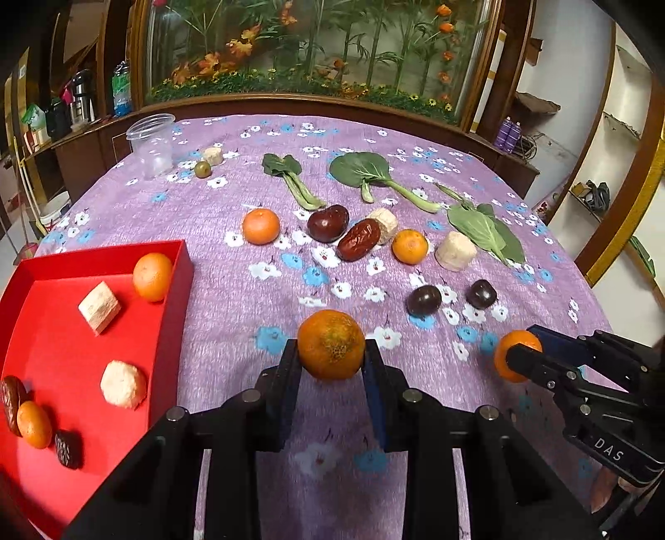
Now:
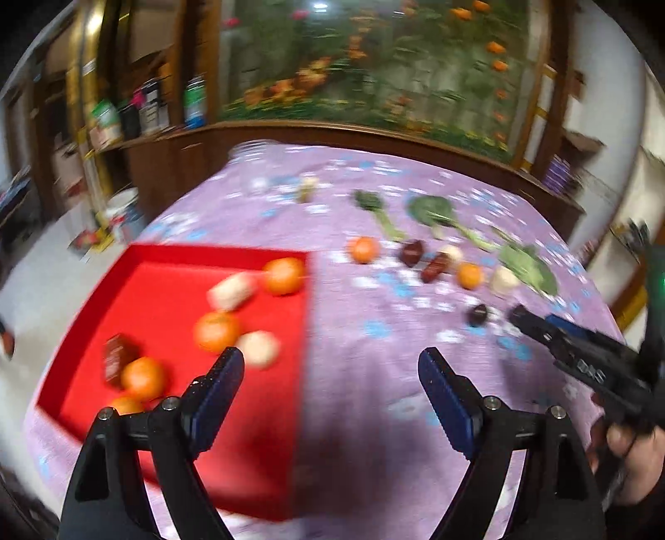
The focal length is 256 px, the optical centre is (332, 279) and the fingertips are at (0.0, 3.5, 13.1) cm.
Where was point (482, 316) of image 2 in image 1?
[431, 302]
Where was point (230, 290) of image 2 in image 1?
[95, 304]
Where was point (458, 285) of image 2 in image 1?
[395, 261]
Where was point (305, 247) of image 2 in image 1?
[189, 233]
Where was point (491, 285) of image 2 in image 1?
[441, 256]
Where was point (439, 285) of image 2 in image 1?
[367, 263]
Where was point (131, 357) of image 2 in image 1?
[19, 402]
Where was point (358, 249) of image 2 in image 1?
[249, 225]
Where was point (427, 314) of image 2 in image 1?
[351, 307]
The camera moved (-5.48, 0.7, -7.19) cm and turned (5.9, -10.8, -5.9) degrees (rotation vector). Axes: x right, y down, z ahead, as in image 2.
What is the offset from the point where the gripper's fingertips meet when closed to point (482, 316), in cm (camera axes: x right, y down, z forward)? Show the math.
In image 1: (431, 302)
Lens distortion: too large to triangulate
Depth: about 23.7 cm
Right of the camera: about 16.0 cm
Down from the camera: about 3.9 cm
From the fingertips = (right, down, depth) - fingertips = (16.0, 3.9, 23.7) - (0.0, 3.5, 13.1) = (16.0, 0.4, 10.6) cm
Between the fingers? no
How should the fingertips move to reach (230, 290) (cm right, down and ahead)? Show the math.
In image 1: (95, 304)
Lens distortion: too large to triangulate
Depth: about 21.9 cm
Right of the camera: about -9.2 cm
Down from the camera: about 1.0 cm
From the fingertips = (right, down, depth) - fingertips = (-9.2, 1.0, 21.9) - (0.0, 3.5, 13.1) = (-9.2, -2.5, 8.8) cm
Between the fingers? no
